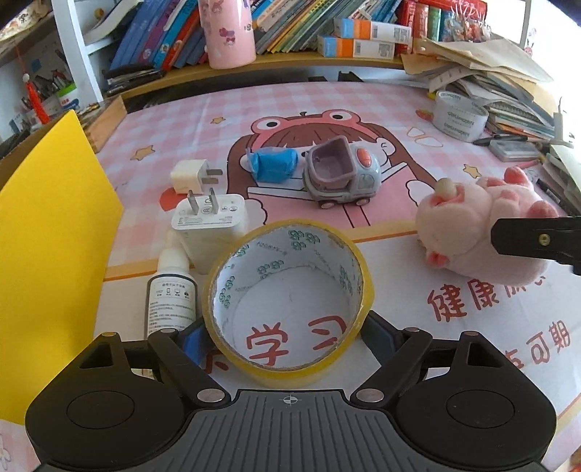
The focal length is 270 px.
Q: Is the bookshelf located at (290,60) or is the purple-grey toy car located at (341,174) the farther one from the camera?
A: bookshelf
Q: Say whether the desk mat located at (448,324) is located less than 0.09 meters from the camera that shot this.
A: no
Q: how far is it the big white charger located at (210,225) to the purple-grey toy car located at (341,174)
Give it in meters. Digits only.
A: 0.097
Q: I'm wondering how far the desk mat located at (448,324) is from the yellow tape roll located at (288,301). Give it in meters. Digits only.
A: 0.108
Q: What depth would a depth sensor at the camera report for the yellow tape roll located at (288,301)? Give it in meters. Digits only.
A: 0.170
Q: farther from camera: point (334,41) or the big white charger located at (210,225)?
A: point (334,41)
Q: Distance of point (157,301) from the lens? Give it in meters. Digits only.
A: 0.136
